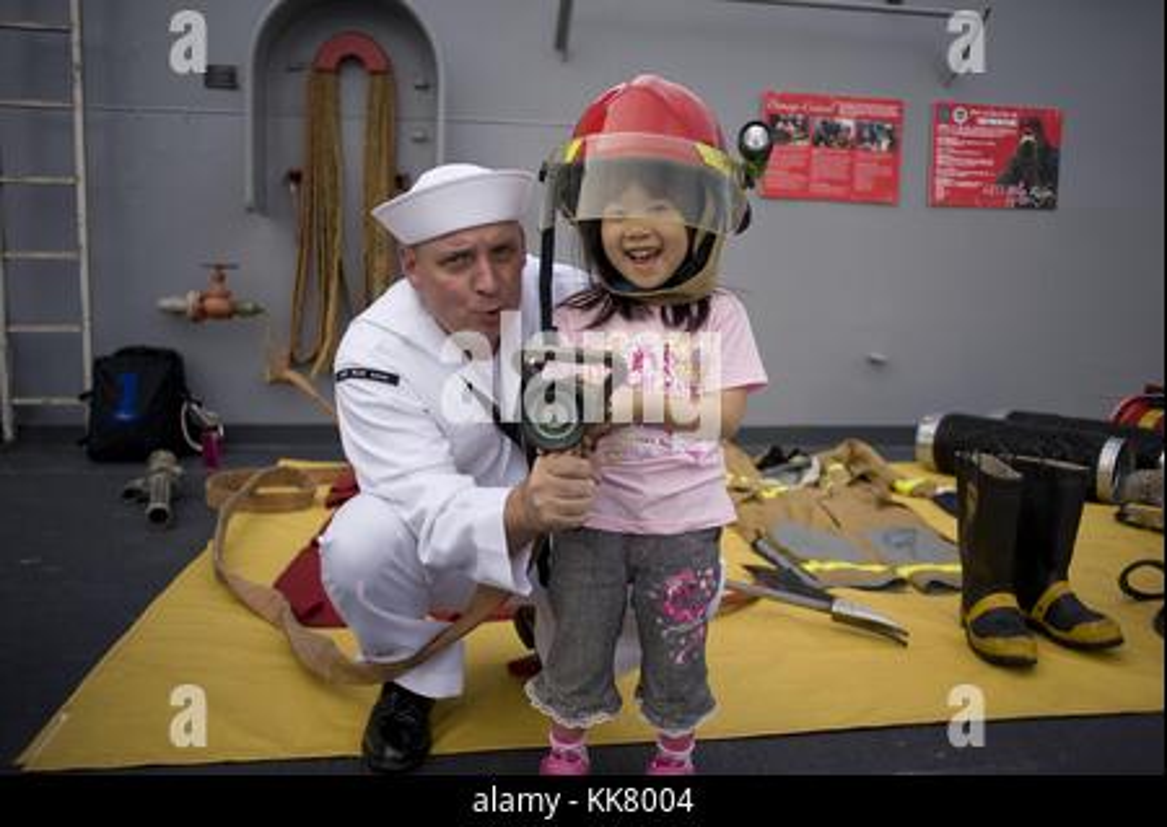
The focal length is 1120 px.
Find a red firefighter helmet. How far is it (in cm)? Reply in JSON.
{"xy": [654, 162], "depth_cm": 146.7}
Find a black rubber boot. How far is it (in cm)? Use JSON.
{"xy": [991, 561], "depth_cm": 200.2}
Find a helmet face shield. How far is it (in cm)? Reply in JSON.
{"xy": [647, 182], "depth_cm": 147.6}
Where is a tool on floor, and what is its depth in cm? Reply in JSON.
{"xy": [810, 594], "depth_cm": 235.8}
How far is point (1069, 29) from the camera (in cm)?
130.0
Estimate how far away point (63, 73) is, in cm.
140.1
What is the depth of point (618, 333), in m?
1.617
